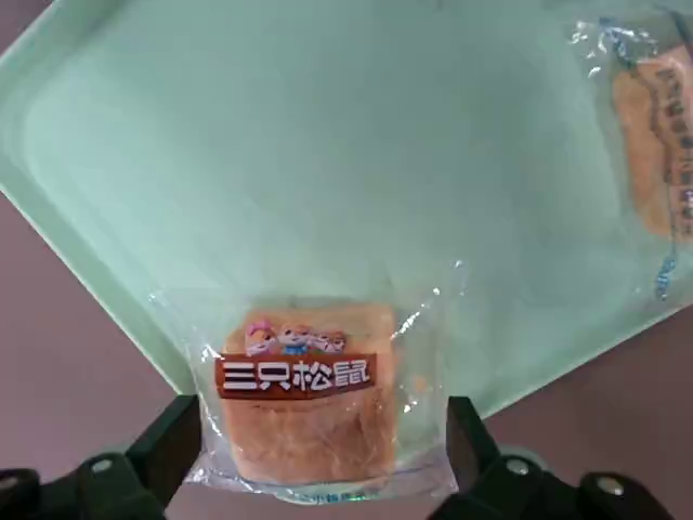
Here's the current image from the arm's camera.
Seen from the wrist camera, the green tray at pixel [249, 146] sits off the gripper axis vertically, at 100 millimeters up.
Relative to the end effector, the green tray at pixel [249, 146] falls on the left.
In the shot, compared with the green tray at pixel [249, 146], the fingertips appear lower.
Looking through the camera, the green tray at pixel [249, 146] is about 193 millimeters away.
